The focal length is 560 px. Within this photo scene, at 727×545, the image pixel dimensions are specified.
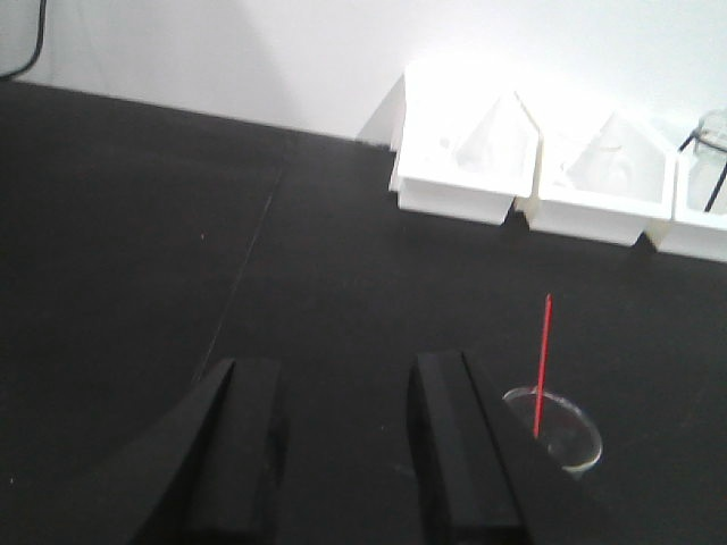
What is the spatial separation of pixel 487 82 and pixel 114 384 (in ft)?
2.076

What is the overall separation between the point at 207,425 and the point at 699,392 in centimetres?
50.9

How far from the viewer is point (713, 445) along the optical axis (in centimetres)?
42.7

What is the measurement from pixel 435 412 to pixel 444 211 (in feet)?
1.913

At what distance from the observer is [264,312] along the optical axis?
0.469 metres

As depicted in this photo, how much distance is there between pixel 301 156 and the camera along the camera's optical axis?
0.753 m

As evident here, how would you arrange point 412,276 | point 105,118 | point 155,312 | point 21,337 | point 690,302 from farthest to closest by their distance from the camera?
point 105,118
point 690,302
point 412,276
point 155,312
point 21,337

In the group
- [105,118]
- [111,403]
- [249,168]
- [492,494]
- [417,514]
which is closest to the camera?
[492,494]

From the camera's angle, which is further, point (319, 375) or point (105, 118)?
point (105, 118)

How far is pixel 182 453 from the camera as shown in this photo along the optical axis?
3.13 inches

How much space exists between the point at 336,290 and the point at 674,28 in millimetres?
597

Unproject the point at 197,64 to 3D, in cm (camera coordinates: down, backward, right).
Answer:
(-26.0, -79.3, -21.6)

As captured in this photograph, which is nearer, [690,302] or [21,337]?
[21,337]

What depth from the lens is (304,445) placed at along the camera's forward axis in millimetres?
363

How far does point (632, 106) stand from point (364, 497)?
70.2 centimetres

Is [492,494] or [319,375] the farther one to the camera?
[319,375]

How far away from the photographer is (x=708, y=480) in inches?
15.61

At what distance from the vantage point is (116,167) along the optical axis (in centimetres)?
64.1

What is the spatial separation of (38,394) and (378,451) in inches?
8.78

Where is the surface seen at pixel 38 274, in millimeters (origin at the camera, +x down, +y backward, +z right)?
(21, -464, -256)

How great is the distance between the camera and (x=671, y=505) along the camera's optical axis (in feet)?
1.226

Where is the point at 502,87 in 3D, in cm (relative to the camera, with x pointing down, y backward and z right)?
(-22.6, -79.3, 21.4)

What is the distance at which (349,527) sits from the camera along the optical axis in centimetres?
32.2
